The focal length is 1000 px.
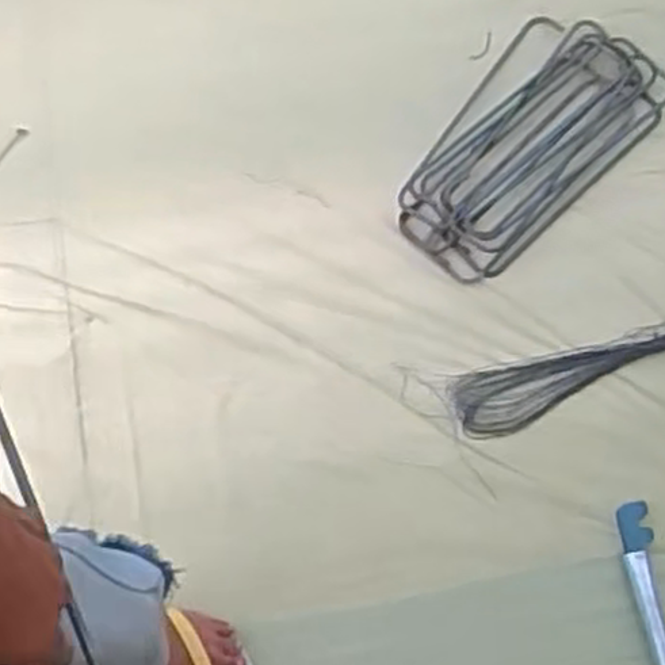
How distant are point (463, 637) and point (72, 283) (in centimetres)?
71.0

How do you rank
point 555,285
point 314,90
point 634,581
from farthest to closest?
point 314,90 > point 555,285 > point 634,581

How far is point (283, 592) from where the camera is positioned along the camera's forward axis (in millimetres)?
1284

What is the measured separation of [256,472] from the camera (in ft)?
4.411

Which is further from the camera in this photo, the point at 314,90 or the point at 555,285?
the point at 314,90

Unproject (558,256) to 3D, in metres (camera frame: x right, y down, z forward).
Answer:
(0.312, -0.105, 1.375)

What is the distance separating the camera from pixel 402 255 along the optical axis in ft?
4.465

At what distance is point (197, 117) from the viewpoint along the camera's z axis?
150.6 cm

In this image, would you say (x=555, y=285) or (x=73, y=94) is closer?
(x=555, y=285)

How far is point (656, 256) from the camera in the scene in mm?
1369

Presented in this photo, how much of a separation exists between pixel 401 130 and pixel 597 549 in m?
0.642

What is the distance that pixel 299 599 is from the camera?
1.276 meters

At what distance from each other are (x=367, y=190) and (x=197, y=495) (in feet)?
1.553

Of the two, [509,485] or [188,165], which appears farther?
[188,165]

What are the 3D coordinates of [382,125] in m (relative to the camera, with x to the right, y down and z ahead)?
(0.073, -0.297, 1.462)

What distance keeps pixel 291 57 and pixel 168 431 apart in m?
0.582

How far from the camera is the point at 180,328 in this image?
1400 mm

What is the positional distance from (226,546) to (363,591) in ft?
0.632

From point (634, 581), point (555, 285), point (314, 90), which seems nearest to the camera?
point (634, 581)

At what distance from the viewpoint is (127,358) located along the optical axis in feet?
4.607

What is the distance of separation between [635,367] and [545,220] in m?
0.236

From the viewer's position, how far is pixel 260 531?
4.329 feet

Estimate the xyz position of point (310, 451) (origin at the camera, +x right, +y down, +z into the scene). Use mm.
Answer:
(-29, 159, 1335)
